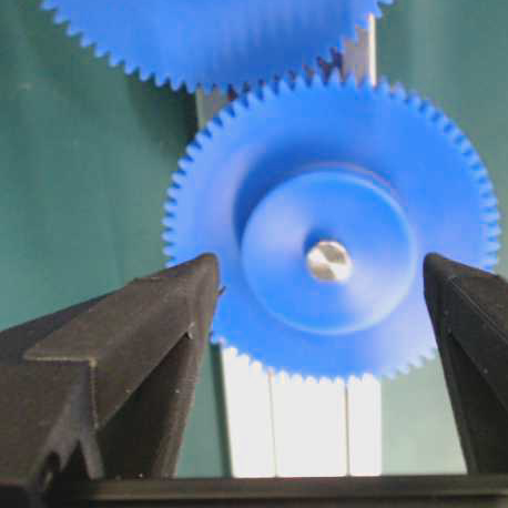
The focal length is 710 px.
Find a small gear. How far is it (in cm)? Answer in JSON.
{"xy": [322, 189], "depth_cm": 19.5}
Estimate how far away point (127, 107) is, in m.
0.27
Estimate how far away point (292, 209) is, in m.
0.20
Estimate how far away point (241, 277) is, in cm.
21.3
